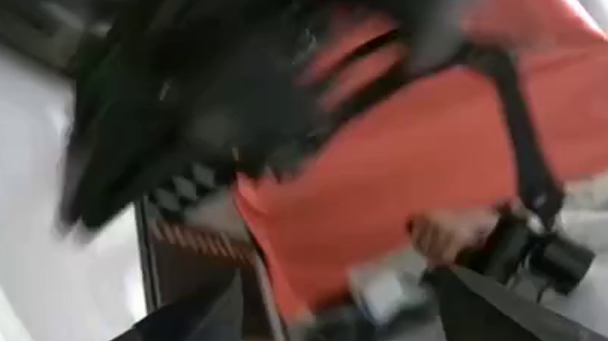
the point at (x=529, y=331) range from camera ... 7 cm
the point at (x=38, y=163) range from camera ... 48 cm
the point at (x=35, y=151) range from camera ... 49 cm
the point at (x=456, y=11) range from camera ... 21 cm
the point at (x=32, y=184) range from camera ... 46 cm
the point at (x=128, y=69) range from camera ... 20 cm
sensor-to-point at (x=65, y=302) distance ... 43 cm
